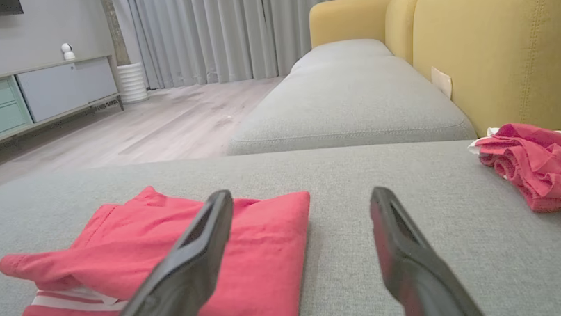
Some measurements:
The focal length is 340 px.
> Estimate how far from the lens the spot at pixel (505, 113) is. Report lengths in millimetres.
621
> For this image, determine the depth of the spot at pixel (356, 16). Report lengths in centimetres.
275
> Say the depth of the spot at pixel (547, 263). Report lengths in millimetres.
238
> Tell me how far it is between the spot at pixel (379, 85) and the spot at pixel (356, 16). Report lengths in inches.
80
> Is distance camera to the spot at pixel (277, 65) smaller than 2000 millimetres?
No
